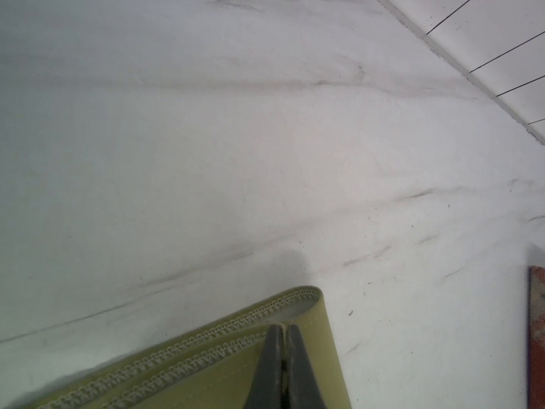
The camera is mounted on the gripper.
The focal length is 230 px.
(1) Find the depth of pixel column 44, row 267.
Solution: approx. 9.7 cm
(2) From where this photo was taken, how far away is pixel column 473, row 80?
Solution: approx. 23.3 cm
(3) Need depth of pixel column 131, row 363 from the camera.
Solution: approx. 10.2 cm
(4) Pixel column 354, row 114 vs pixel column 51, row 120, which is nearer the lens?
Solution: pixel column 51, row 120
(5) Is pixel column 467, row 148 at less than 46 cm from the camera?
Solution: yes
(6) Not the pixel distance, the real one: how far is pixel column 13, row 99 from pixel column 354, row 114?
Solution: approx. 18.0 cm
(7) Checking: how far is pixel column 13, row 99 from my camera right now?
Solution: approx. 9.7 cm
